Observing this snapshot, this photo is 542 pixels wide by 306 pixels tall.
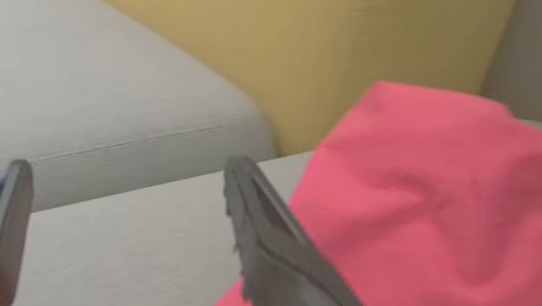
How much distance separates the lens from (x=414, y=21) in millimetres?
659

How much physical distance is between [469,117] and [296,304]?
0.17 metres

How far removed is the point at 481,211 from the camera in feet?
0.67

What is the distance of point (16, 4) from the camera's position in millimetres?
878

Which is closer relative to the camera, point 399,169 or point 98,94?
point 399,169

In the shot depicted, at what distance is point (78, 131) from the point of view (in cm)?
53.6

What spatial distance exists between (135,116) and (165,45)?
1.014ft

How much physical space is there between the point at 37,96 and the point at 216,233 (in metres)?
0.33

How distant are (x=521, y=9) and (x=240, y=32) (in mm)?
393

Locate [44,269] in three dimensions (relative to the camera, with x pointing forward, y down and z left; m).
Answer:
(0.306, 0.079, 0.147)

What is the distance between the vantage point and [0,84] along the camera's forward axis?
559 millimetres

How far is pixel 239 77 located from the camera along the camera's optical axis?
0.79 metres

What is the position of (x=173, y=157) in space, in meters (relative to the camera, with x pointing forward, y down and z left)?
(0.592, 0.005, 0.115)

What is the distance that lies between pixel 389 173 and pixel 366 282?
0.145ft

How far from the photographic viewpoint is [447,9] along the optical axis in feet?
2.24

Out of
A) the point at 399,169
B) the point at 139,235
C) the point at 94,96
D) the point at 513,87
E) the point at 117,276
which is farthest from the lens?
the point at 513,87

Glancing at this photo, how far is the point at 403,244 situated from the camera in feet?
0.70

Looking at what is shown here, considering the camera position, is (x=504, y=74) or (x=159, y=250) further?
(x=504, y=74)

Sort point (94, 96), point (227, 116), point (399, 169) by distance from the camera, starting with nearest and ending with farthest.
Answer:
1. point (399, 169)
2. point (94, 96)
3. point (227, 116)

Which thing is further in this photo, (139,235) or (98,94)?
(98,94)

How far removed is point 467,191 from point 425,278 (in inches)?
1.37

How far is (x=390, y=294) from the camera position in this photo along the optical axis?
0.681 ft

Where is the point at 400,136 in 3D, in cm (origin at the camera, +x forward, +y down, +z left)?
(22.7, -0.7, -5.1)
